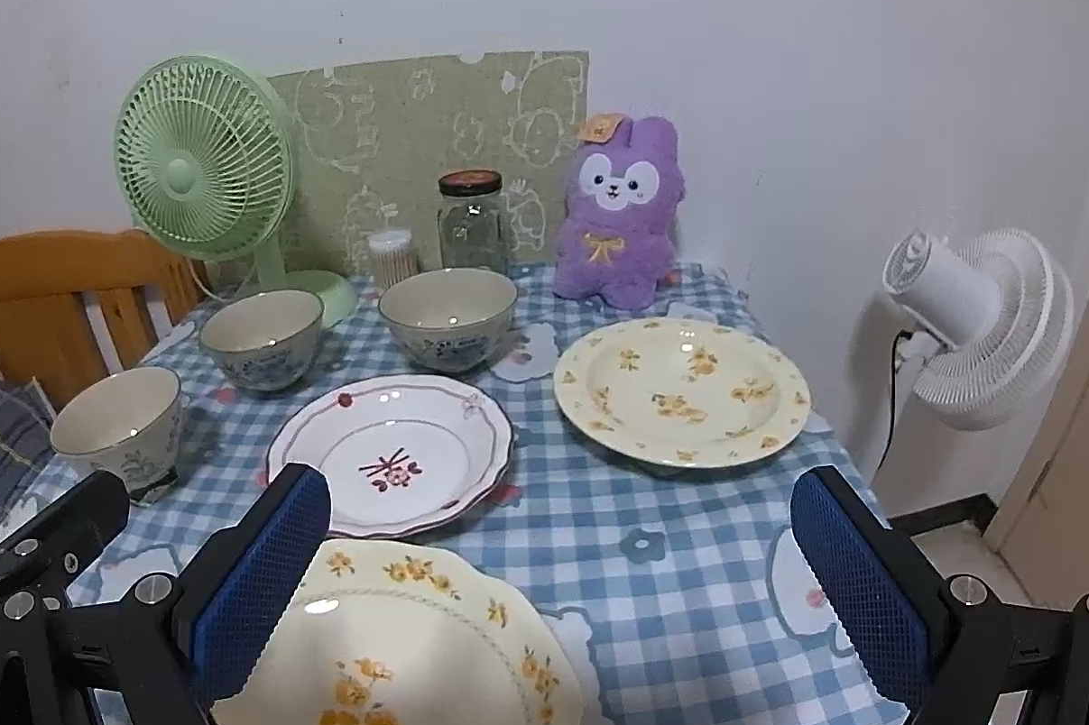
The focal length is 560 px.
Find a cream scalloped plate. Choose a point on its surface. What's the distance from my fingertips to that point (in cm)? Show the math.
Where the fingertips would meet: at (564, 465), depth ~ 12.9 cm
Cream scalloped plate: at (681, 393), depth ~ 46.2 cm
Forward = object depth - fingertip depth = 46.2 - 12.9 = 33.3 cm
Right of the fingertips ~ 10.3 cm
Down from the fingertips ~ 3.3 cm
Total distance = sqrt(forward**2 + right**2 + down**2) = sqrt(33.3**2 + 10.3**2 + 3.3**2) = 35.0 cm
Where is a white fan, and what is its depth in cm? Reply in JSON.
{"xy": [992, 307], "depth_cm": 55.4}
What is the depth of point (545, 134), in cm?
65.6
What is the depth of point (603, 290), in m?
0.620
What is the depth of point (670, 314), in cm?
60.2
